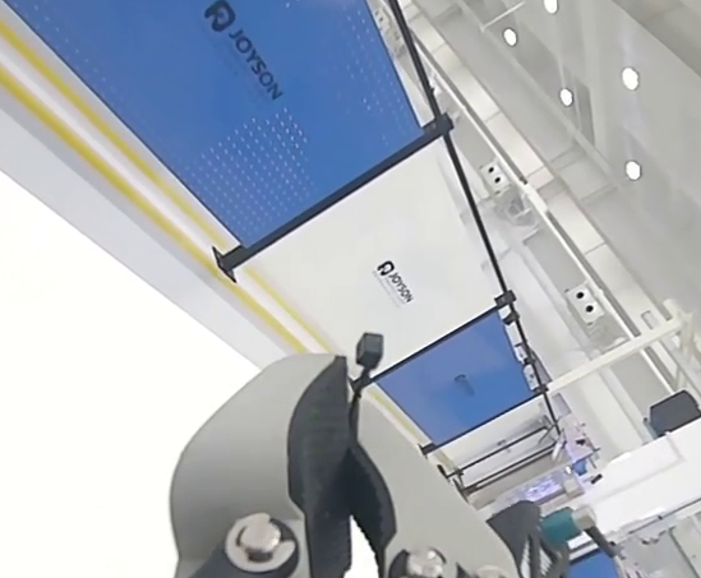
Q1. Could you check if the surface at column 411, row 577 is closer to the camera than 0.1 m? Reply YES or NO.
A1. YES

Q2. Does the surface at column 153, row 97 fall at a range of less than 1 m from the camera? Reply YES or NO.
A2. NO

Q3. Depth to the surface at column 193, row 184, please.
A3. 2.46 m

